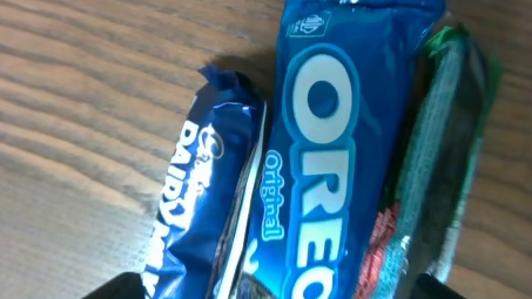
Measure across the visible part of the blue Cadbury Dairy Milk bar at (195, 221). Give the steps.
Actual span: about 3.6 cm
Opposite edges: (158, 212), (244, 234)
Span in pixels = sqrt((244 - 158)^2 + (234 - 212)^2) = 89 px
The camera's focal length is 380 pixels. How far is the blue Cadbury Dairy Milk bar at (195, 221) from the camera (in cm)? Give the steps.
Distance = focal length * actual span / span in pixels = 380 * 3.6 / 89 = 15.4 cm
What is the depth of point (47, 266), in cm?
18.4
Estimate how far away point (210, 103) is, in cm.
14.4
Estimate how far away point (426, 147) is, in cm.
12.9
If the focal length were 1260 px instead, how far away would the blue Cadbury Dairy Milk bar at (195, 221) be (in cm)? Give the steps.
Distance = focal length * actual span / span in pixels = 1260 * 3.6 / 89 = 51.0 cm
